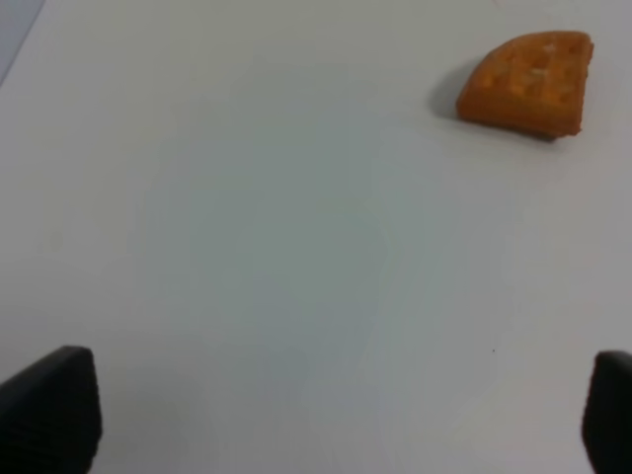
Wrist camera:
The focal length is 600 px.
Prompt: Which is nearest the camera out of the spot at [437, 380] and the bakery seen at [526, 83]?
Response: the spot at [437, 380]

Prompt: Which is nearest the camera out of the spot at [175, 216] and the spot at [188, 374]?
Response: the spot at [188, 374]

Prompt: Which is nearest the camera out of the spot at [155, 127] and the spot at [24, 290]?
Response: the spot at [24, 290]

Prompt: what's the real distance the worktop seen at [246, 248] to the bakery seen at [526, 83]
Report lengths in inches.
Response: 8.9 inches

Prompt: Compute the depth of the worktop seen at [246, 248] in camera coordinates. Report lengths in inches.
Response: 16.1 inches

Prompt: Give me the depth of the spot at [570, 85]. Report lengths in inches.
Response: 16.6 inches

